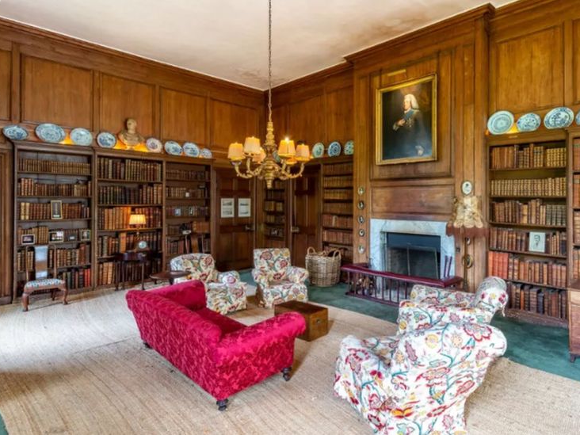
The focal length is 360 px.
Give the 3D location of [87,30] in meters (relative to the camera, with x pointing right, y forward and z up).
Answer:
(-3.15, 5.78, 2.93)

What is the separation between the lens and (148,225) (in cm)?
692

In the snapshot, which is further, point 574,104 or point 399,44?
point 399,44

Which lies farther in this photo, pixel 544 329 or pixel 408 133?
pixel 408 133

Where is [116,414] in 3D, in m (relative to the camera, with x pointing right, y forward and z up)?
(-1.27, 2.69, -1.44)

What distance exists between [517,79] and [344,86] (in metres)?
3.22

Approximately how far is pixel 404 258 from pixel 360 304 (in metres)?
1.18

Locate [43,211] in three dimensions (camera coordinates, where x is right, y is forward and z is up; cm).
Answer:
(-394, 599, 10)

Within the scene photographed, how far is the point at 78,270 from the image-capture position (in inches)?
249

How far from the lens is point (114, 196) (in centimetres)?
660

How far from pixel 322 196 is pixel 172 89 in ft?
12.3

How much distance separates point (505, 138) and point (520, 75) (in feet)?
2.92

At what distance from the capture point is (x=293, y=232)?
802 centimetres

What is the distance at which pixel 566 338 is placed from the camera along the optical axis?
386 centimetres

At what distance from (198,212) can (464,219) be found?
527cm

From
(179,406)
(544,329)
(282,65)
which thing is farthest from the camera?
(282,65)

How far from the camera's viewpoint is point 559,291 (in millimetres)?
4340

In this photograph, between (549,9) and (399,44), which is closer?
(549,9)

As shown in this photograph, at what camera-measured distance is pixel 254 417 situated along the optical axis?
2599mm

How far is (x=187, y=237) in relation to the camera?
7563 mm

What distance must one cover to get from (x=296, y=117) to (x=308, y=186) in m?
1.64

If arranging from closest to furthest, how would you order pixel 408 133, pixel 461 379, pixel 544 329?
pixel 461 379
pixel 544 329
pixel 408 133

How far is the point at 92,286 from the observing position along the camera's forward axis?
6.37 meters
